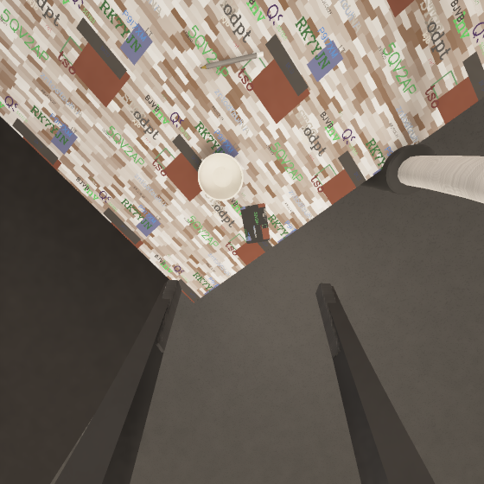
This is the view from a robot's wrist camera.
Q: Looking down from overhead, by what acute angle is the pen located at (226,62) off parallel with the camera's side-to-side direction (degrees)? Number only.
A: 9
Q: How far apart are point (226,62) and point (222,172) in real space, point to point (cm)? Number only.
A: 18
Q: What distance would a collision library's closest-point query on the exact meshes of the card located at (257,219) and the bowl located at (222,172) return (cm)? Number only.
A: 3
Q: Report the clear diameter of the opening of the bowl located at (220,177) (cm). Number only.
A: 8
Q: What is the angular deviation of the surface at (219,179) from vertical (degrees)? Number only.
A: 90
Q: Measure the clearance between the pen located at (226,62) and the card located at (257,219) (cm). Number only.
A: 25
